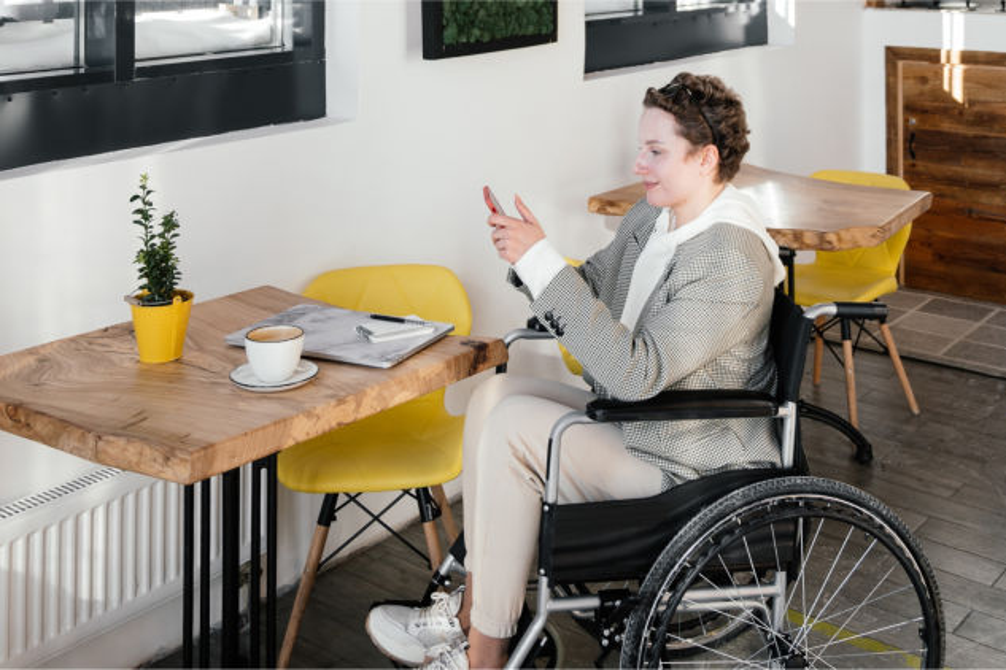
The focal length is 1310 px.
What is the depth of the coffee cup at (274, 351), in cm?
208.8
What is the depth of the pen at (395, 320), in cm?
239.3
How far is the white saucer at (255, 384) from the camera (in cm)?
210.5
